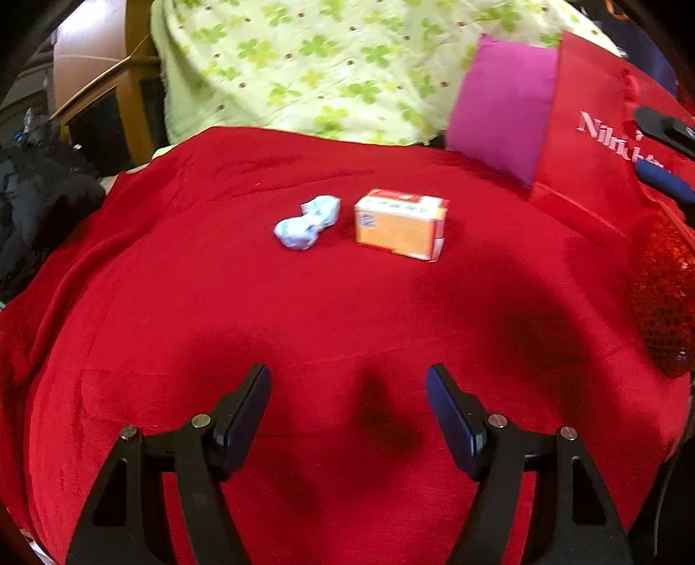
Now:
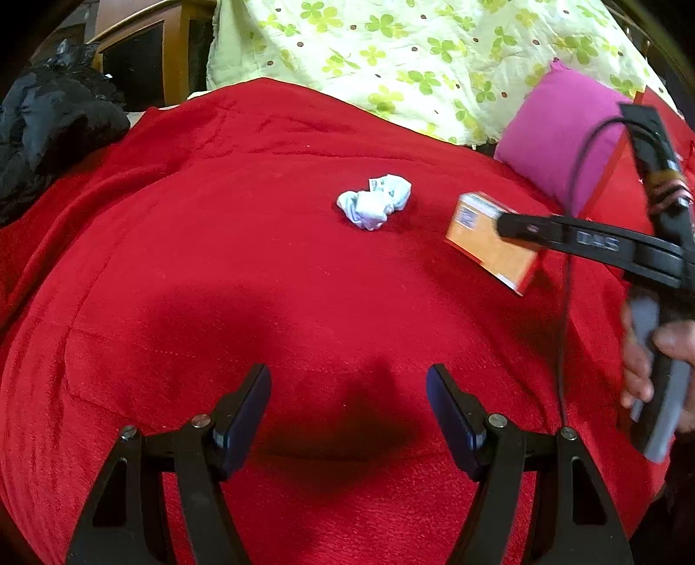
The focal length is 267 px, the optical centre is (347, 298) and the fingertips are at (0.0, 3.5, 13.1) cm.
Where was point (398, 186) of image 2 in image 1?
[325, 204]
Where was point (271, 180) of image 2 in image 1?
[225, 224]
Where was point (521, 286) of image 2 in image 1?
[432, 256]
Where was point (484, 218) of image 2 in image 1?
[381, 216]
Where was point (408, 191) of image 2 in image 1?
[337, 206]
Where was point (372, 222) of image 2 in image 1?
[303, 243]
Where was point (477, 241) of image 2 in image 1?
[382, 235]
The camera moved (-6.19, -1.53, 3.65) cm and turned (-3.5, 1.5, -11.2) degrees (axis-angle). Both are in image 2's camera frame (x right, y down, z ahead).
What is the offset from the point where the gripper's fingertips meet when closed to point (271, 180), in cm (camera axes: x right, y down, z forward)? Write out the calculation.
Match in image 1: (225, 224)
Lens distortion: too large to triangulate
Depth by eye ≈ 27.9 cm
Right of the camera ≈ -8.7 cm
Down from the camera ≈ -13.6 cm
From the fingertips = (right, down, depth) − fingertips = (-8.7, -13.6, 27.9) − (0.0, 3.5, 13.1) = (-8.7, -17.1, 14.8) cm
Between the fingers? no
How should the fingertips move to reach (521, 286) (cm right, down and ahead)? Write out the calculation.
Match in image 1: (432, 256)
Lens distortion: too large to triangulate
Depth by eye ≈ 18.8 cm
Right of the camera ≈ 14.6 cm
Down from the camera ≈ -1.0 cm
From the fingertips = (right, down, depth) − fingertips = (14.6, -1.0, 18.8) − (0.0, 3.5, 13.1) = (14.6, -4.5, 5.7) cm
Between the fingers? no
